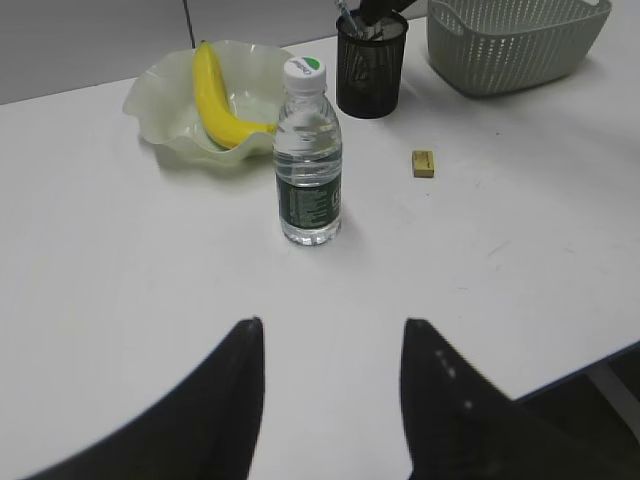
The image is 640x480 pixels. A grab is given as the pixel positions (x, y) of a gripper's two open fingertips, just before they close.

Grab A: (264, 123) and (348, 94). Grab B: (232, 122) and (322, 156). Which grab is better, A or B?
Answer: A

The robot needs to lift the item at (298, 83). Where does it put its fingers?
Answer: [[266, 110], [343, 107]]

